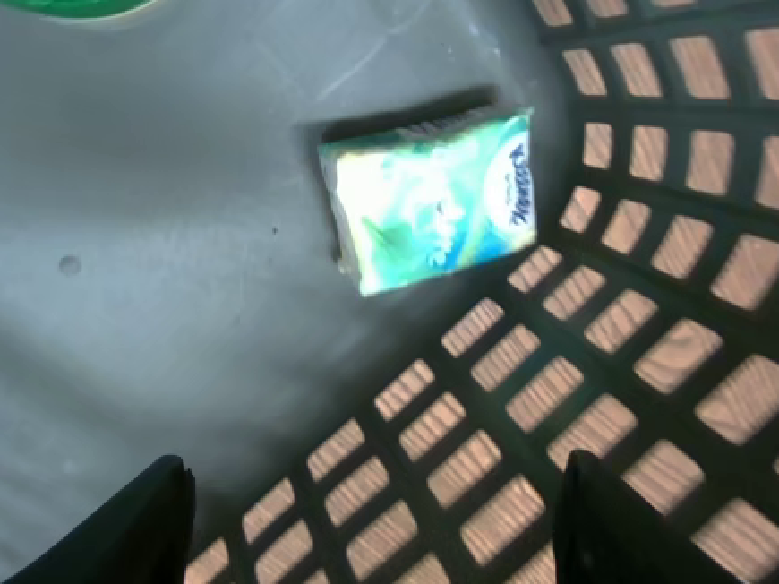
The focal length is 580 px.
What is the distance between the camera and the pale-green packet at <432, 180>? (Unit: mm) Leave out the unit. 196
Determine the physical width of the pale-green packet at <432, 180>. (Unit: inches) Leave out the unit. 2.7
